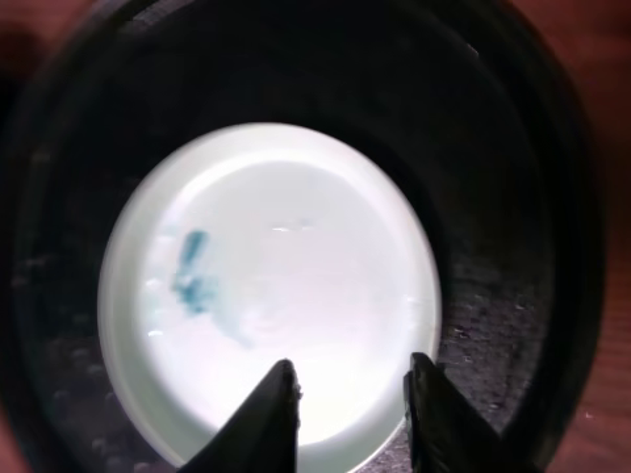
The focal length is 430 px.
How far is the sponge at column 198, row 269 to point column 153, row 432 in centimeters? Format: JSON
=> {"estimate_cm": null}
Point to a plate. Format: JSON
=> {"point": [272, 264]}
